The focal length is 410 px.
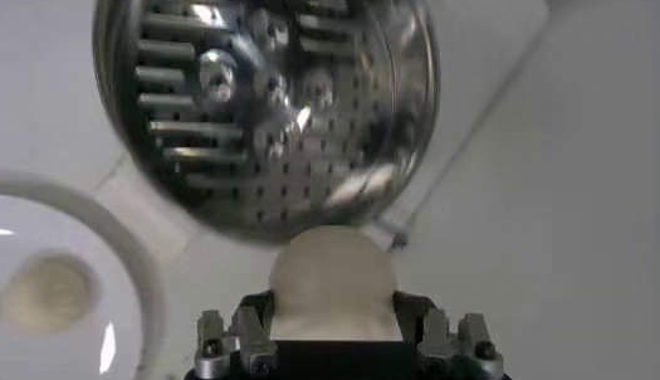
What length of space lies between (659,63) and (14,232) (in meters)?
0.806

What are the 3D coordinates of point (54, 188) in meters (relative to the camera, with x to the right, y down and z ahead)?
(-0.315, -0.002, 0.457)

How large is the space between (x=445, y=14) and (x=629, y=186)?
1.207ft

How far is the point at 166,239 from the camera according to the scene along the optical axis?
0.509m

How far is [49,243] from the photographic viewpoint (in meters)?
0.443

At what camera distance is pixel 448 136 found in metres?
0.682

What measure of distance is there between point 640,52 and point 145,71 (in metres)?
0.647

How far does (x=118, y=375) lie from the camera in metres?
0.483

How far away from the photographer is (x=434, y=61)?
40.4 cm

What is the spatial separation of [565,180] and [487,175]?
0.126 meters

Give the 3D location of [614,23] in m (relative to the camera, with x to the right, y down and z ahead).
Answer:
(0.463, -0.271, 0.693)

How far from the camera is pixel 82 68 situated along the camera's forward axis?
0.464 meters

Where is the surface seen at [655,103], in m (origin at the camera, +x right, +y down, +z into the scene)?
(0.389, -0.103, 0.506)

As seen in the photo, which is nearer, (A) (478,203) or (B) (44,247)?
(B) (44,247)

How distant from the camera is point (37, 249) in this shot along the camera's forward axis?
1.444 feet

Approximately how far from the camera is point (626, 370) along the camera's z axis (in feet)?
2.501

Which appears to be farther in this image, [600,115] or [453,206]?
[453,206]

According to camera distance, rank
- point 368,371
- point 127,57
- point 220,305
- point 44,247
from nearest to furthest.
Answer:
point 368,371
point 127,57
point 44,247
point 220,305

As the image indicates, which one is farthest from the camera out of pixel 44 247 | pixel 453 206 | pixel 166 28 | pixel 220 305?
pixel 453 206

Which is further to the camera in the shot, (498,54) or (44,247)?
(498,54)

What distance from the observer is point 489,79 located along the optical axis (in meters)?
0.712

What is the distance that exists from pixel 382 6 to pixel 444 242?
1.327ft

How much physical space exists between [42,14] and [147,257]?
29.7 centimetres
